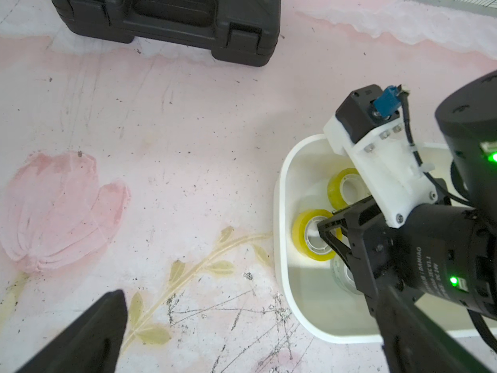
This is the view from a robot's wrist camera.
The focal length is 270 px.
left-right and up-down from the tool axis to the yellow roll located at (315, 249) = right: 67 mm and down: 119 mm
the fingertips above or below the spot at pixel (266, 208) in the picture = below
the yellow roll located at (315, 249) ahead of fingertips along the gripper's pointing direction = 144 mm
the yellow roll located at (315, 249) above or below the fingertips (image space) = above
